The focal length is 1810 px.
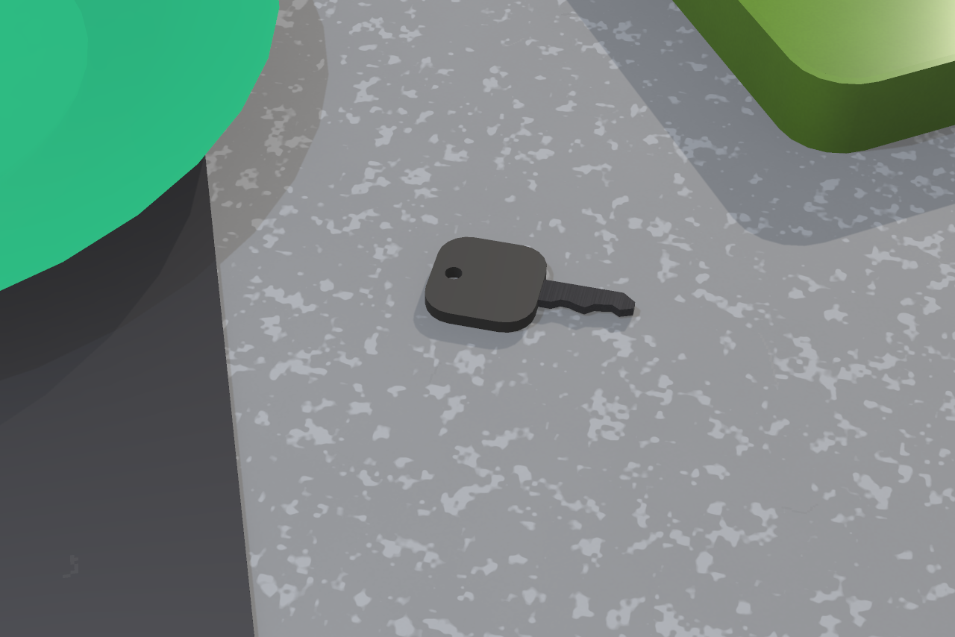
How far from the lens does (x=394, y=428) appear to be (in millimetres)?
386

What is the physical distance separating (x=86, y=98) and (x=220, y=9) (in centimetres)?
4.1

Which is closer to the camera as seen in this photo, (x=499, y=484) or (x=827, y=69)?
(x=499, y=484)

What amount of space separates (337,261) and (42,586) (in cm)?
10.8

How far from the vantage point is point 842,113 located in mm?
442

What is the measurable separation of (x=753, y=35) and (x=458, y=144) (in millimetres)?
79

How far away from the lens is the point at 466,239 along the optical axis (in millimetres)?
423

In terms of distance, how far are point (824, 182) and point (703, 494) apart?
10.5 centimetres

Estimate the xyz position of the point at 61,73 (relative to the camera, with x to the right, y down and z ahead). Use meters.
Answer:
(-0.106, -0.062, 0.462)

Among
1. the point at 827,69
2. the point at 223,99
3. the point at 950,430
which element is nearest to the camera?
the point at 950,430

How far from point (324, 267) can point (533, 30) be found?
4.13 inches

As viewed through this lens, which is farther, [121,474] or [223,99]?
[223,99]

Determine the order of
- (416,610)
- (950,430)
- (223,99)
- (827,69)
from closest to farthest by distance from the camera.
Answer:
1. (416,610)
2. (950,430)
3. (223,99)
4. (827,69)

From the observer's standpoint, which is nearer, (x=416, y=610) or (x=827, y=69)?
(x=416, y=610)

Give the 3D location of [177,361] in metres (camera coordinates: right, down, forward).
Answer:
(-0.066, 0.009, 0.397)

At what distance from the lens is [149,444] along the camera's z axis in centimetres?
38.0

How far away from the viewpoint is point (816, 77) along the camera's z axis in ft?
1.434

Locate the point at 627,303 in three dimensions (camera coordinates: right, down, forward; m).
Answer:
(0.034, -0.003, 0.409)

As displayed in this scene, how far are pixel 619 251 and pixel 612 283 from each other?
11 millimetres

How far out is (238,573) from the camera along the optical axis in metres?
0.357

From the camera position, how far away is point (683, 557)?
1.190ft

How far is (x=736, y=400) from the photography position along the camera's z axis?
393 mm

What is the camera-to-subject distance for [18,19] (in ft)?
1.568
